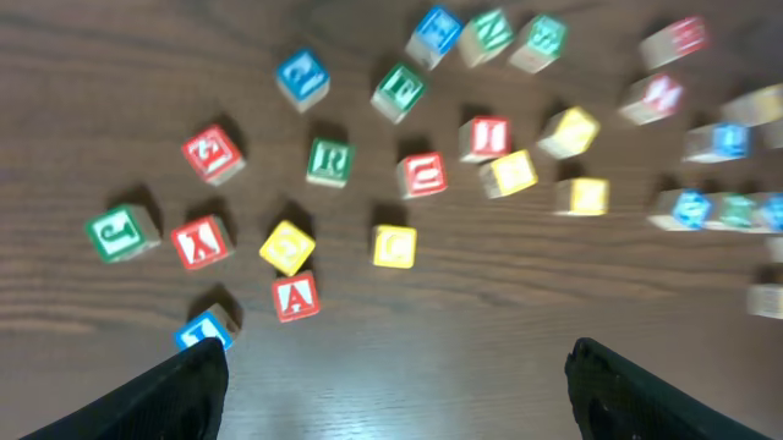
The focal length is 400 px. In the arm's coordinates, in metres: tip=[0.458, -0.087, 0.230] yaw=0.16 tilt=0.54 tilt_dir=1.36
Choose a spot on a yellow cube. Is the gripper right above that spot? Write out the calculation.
Yellow cube: pixel (286, 249)
Going straight down, the gripper lands at: (331, 275)
Gap right in the picture ≈ -0.034 m
Gap up in the picture ≈ 0.022 m
Picture right, in the arm's axes = (cos(yaw), sin(yaw)) = (cos(0.16), sin(0.16)) = (0.987, 0.159)
Picture up, in the arm's axes = (-sin(yaw), cos(yaw)) = (-0.159, 0.987)
Move = gap right · picture right + gap up · picture up = -0.034 · (0.987, 0.159) + 0.022 · (-0.159, 0.987) = (-0.037, 0.016) m
Target = tip + move = (0.458, -0.087) + (-0.037, 0.016) = (0.421, -0.071) m
Length of the move = √((-0.037)² + 0.016²) = 0.040 m
Lined up (within 0.02 m)? 0.040 ≥ 0.02, so no
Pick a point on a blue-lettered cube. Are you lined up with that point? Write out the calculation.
Blue-lettered cube: pixel (438, 29)
Going straight down, the gripper lands at: (331, 275)
Gap right in the picture ≈ 0.079 m
Gap up in the picture ≈ 0.196 m
Picture right, in the arm's axes = (cos(yaw), sin(yaw)) = (cos(0.16), sin(0.16)) = (0.987, 0.159)
Picture up, in the arm's axes = (-sin(yaw), cos(yaw)) = (-0.159, 0.987)
Move = gap right · picture right + gap up · picture up = 0.079 · (0.987, 0.159) + 0.196 · (-0.159, 0.987) = (0.047, 0.206) m
Target = tip + move = (0.458, -0.087) + (0.047, 0.206) = (0.505, 0.119) m
Length of the move = √(0.047² + 0.206²) = 0.211 m
Lined up (within 0.02 m)? 0.211 ≥ 0.02, so no
